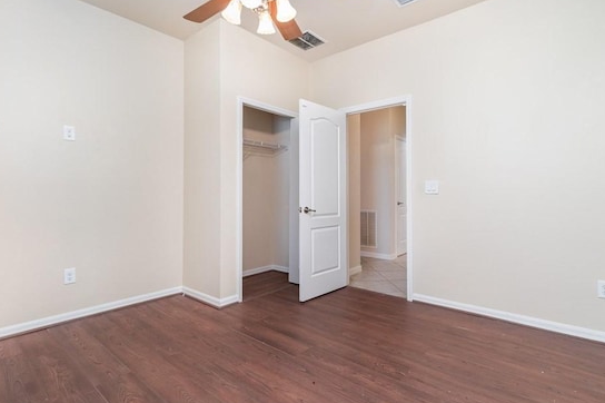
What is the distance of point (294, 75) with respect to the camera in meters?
3.98

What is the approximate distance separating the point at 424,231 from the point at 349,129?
173cm

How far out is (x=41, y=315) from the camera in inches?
105

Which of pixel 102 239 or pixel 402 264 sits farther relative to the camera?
pixel 402 264

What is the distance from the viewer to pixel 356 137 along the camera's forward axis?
442 cm

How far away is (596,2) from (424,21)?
1326 mm

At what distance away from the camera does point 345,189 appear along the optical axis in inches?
151

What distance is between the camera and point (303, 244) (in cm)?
330

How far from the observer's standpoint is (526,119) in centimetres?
262

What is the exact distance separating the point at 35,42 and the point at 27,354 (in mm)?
2405

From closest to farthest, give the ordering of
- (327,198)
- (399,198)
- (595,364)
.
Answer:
(595,364) < (327,198) < (399,198)

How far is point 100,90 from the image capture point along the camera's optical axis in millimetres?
2959

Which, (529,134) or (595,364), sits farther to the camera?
(529,134)

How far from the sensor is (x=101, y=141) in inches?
117

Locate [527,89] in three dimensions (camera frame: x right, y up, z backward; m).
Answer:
(1.91, 0.95, -2.61)

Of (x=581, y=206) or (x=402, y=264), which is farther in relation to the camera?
(x=402, y=264)

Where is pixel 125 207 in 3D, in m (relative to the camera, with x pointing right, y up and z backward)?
(-1.75, -0.06, -3.15)

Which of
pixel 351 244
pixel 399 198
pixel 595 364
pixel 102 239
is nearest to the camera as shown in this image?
pixel 595 364

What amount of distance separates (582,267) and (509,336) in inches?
30.5

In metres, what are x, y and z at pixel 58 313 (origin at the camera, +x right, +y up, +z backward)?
(-2.09, -0.95, -2.77)

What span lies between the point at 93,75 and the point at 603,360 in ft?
15.1

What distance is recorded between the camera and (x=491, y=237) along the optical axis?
283 cm

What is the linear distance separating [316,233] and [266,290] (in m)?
0.94
